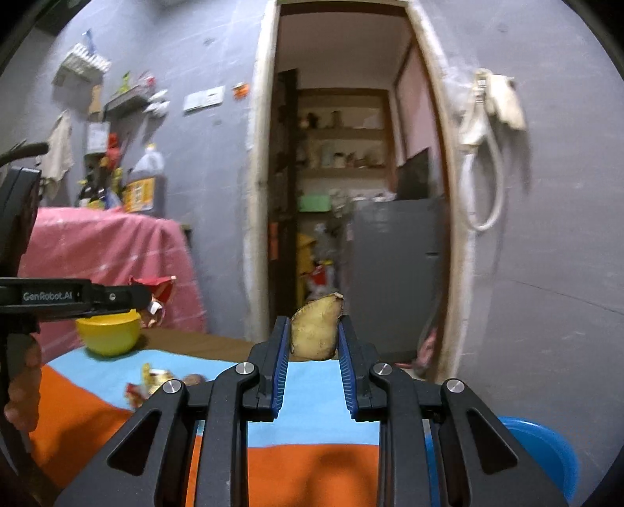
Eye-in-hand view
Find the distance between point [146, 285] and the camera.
I'd say 0.5 ft.
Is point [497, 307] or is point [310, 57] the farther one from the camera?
Point [310, 57] is the farther one.
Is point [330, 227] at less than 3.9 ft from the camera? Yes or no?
No
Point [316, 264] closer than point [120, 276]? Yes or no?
No
